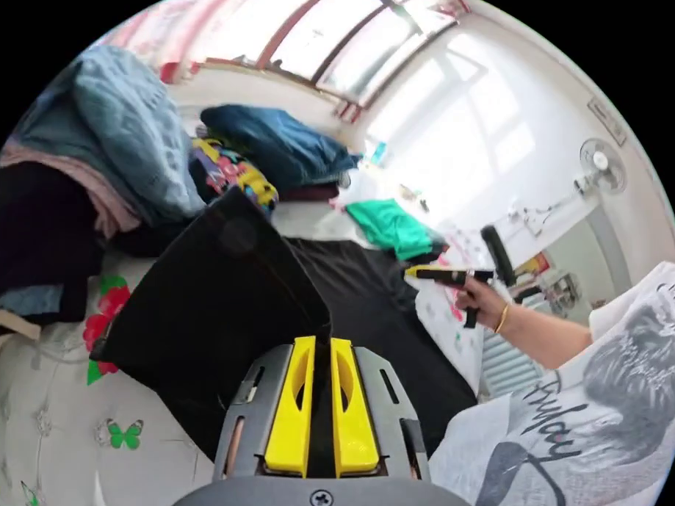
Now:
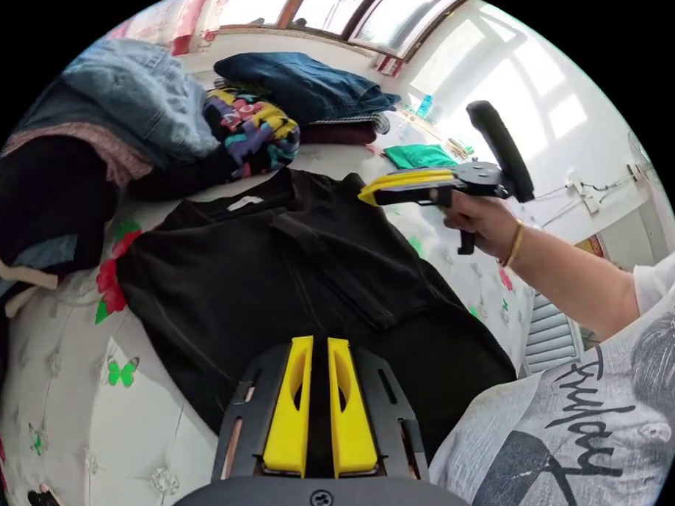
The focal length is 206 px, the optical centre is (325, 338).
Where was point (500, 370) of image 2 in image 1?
[465, 396]
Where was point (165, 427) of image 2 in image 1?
[178, 485]
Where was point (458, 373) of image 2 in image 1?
[424, 404]
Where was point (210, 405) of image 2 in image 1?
hidden
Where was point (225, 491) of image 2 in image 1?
on the gripper
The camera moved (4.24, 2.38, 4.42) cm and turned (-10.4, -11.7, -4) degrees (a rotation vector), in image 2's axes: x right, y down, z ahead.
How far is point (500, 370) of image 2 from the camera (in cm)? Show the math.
Match in image 1: (465, 396)
Lens distortion: too large to triangulate
Depth by eye: about 36.4 cm
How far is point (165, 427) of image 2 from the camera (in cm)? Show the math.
Match in image 1: (178, 485)
Lens distortion: too large to triangulate
Depth by eye: about 18.4 cm
